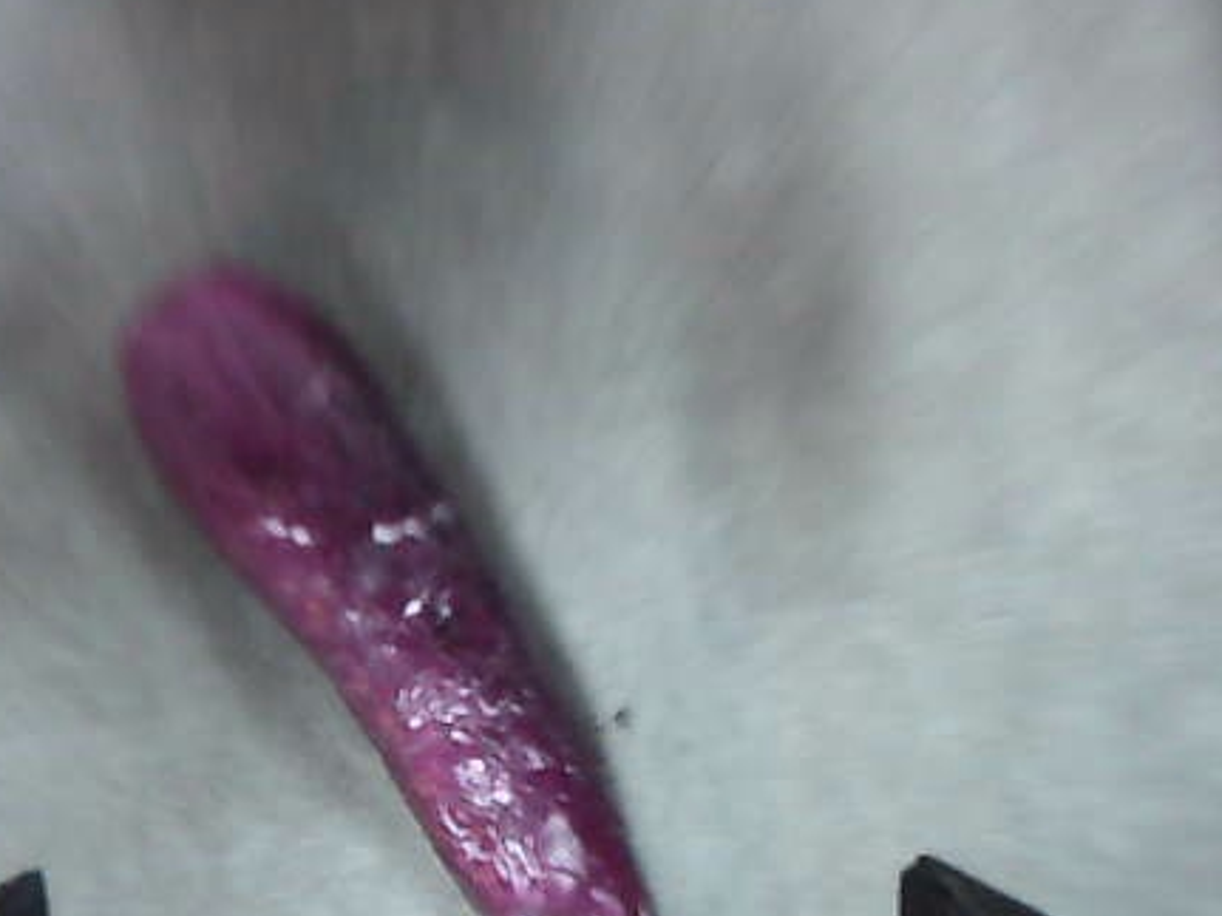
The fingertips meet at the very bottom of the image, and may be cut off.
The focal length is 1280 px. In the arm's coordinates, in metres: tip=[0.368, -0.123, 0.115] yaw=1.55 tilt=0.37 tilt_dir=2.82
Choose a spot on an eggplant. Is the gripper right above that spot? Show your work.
Eggplant: at (273, 432)
Spot straight below the gripper: (432, 814)
Gap right in the picture: about -0.024 m
Gap up in the picture: about 0.060 m
Picture right, in the arm's axes = (cos(yaw), sin(yaw)) = (cos(1.55), sin(1.55)) = (0.021, 1.000)
Picture up, in the arm's axes = (-sin(yaw), cos(yaw)) = (-1.000, 0.021)
Move = gap right * picture right + gap up * picture up = -0.024 * (0.021, 1.000) + 0.060 * (-1.000, 0.021) = (-0.061, -0.023) m
Target = tip + move = (0.368, -0.123) + (-0.061, -0.023) = (0.307, -0.146) m
Length of the move = sqrt((-0.061)^2 + (-0.023)^2) = 0.065 m
Lined up (within 0.02 m)? 0.065 >= 0.02, so no
